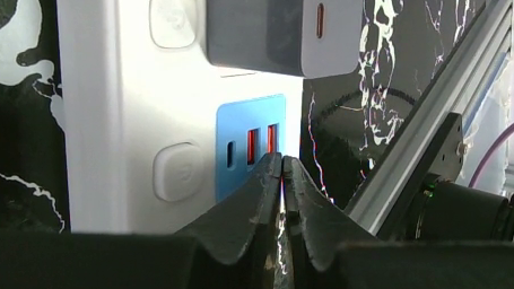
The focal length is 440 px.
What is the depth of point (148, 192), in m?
0.117
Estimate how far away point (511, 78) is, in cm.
59.2
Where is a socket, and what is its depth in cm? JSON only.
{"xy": [250, 125], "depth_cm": 14.4}
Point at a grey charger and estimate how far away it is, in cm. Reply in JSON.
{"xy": [282, 18], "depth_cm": 10.5}
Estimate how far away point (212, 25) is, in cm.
12.0
